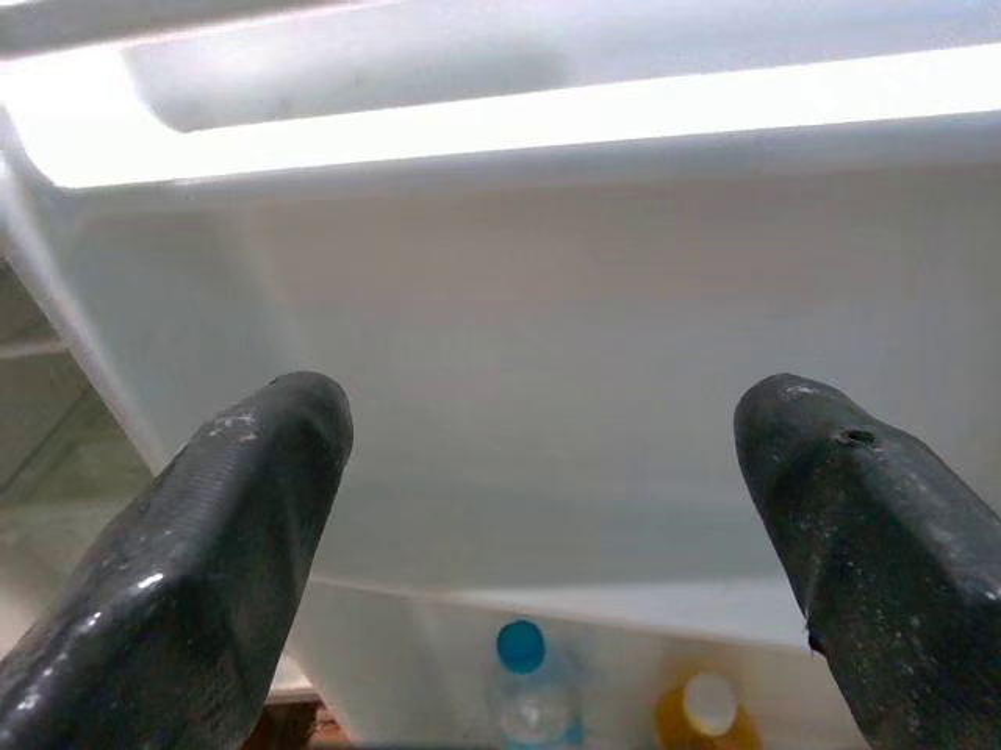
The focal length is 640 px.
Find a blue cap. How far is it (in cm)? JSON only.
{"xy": [520, 639], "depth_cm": 40.3}
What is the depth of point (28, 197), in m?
0.201
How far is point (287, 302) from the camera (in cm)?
28.9
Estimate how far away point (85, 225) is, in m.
0.210
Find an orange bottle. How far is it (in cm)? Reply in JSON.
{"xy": [699, 717], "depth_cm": 37.3}
